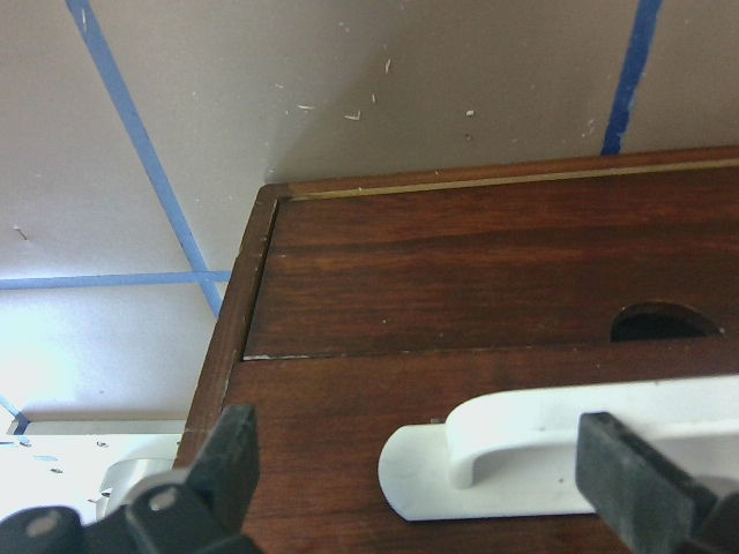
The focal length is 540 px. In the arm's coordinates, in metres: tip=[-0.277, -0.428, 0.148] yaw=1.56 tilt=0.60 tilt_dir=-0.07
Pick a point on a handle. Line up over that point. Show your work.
Handle: pixel (554, 456)
Spot straight below the gripper: (416, 128)
Gap right in the picture ≈ 0.040 m
Gap up in the picture ≈ -0.010 m
Picture right, in the arm's axes = (cos(yaw), sin(yaw)) = (cos(1.56), sin(1.56)) = (0.011, 1.000)
Picture up, in the arm's axes = (-sin(yaw), cos(yaw)) = (-1.000, 0.011)
Move = gap right × picture right + gap up × picture up = 0.040 × (0.011, 1.000) + (-0.010) × (-1.000, 0.011) = (0.010, 0.040) m
New position = tip + move = (-0.277, -0.428) + (0.010, 0.040) = (-0.267, -0.388) m
Length of the move = √(0.010² + 0.040²) = 0.041 m
Lined up before moving (within 0.02 m)? 0.041 ≥ 0.02, so no
